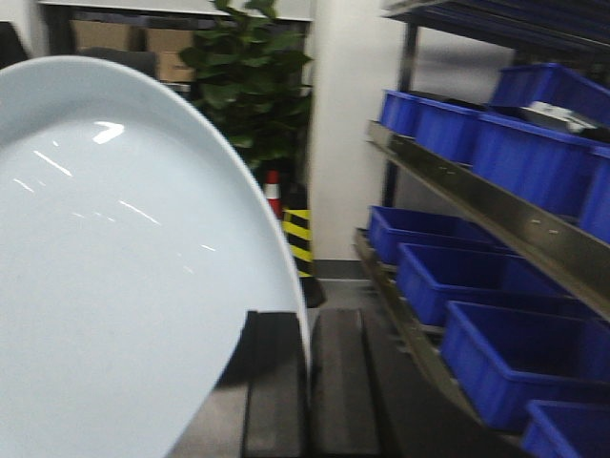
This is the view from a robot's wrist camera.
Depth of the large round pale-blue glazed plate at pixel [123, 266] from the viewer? 16.1 cm.
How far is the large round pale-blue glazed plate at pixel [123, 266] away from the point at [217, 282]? Around 3.3 cm.
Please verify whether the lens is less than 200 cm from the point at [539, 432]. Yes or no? Yes
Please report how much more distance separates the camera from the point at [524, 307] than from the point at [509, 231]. That's about 51.1 cm.
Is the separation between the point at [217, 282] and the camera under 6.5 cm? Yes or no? No
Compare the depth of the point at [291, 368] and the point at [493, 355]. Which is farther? The point at [493, 355] is deeper.
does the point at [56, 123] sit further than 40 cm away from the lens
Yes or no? No
